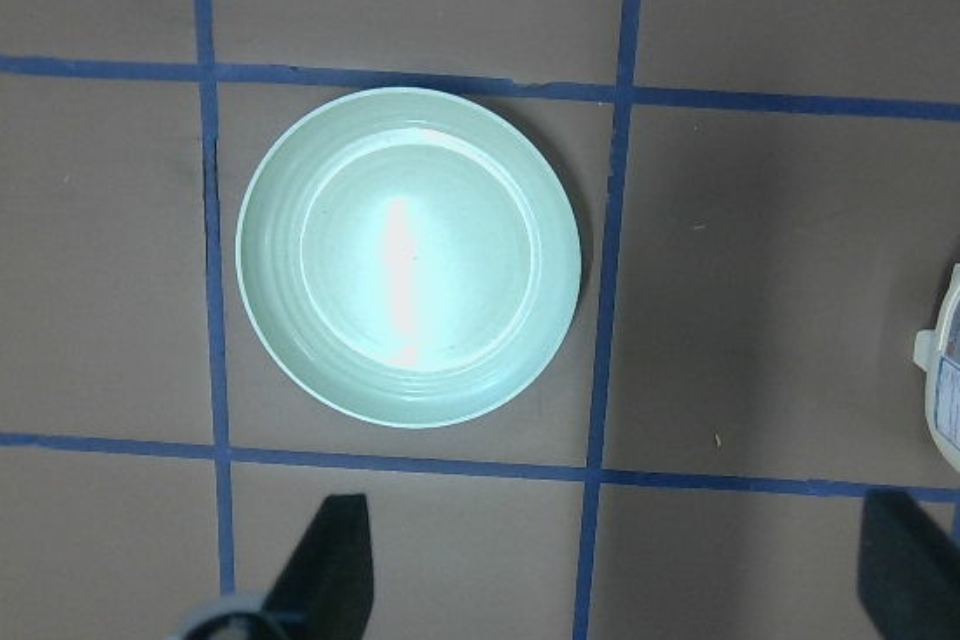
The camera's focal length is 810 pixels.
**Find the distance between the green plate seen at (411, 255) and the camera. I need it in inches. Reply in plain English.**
In this image, the depth of the green plate seen at (411, 255) is roughly 19.2 in.

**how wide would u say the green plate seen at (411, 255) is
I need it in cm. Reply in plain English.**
The green plate seen at (411, 255) has a width of 20.6 cm.

